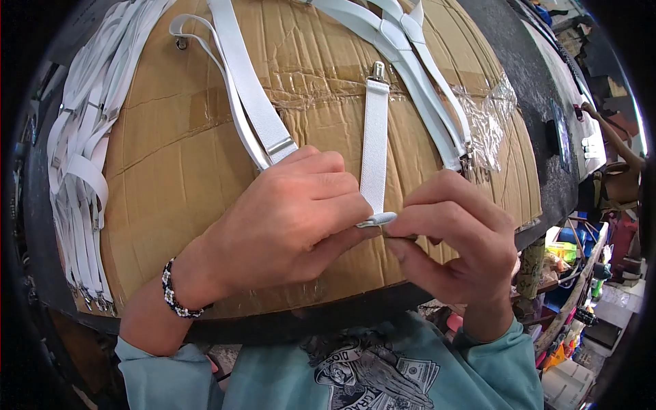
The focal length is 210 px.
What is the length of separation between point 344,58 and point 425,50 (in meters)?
0.117

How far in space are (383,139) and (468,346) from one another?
306mm

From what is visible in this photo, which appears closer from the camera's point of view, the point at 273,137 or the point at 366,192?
the point at 273,137

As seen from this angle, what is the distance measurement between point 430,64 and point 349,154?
0.563 feet

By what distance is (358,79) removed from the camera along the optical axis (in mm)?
199

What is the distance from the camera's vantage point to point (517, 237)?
0.796ft

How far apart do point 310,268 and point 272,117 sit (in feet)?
0.458

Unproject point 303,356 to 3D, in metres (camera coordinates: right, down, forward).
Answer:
(-0.038, 0.188, 0.221)

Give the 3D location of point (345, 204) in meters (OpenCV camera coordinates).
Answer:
(0.007, -0.004, 0.120)

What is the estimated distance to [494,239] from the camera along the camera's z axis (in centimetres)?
8.8

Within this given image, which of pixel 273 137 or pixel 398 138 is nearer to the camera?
pixel 273 137

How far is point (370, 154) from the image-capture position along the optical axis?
0.644 feet

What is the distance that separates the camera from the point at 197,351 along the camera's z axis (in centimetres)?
18.7

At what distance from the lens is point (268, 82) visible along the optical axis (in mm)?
188

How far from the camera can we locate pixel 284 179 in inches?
4.30

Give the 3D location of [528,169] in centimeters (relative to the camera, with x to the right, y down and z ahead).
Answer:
(32.1, -6.7, 22.7)

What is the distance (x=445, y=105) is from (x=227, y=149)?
0.834 feet

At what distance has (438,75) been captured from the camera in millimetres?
201

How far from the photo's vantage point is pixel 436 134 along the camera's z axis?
0.204 m

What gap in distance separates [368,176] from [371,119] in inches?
2.32
